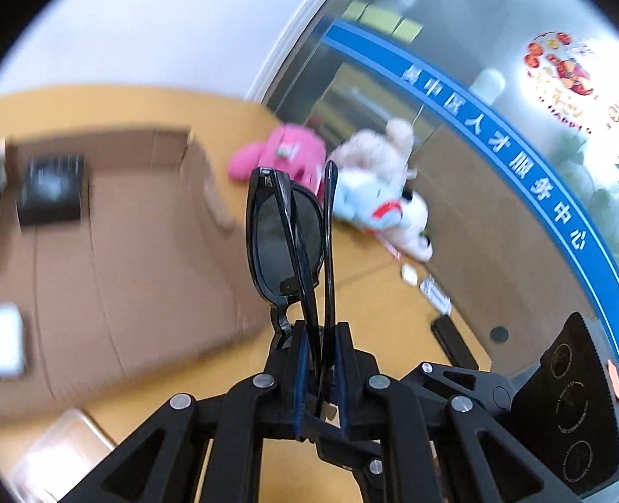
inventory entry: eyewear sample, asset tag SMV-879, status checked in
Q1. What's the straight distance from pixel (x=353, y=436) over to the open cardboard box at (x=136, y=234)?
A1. 34 cm

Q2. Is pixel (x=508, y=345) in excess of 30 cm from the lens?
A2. yes

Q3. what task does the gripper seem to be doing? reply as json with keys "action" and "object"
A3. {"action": "holding or moving", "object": "black sunglasses"}

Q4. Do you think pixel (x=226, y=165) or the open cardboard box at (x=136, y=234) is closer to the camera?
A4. the open cardboard box at (x=136, y=234)

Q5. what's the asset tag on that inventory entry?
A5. the asset tag is SMV-879.

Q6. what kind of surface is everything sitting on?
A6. a light wood-colored desk or tabletop

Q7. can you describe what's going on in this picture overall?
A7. a black gripper is holding a pair of dark sunglasses upright in the middle of the view. behind it there's an open cardboard box with a few items in it, plus some plush toys in pink, white and blue. a glass panel with a blue strip of white chinese characters runs along the right side.

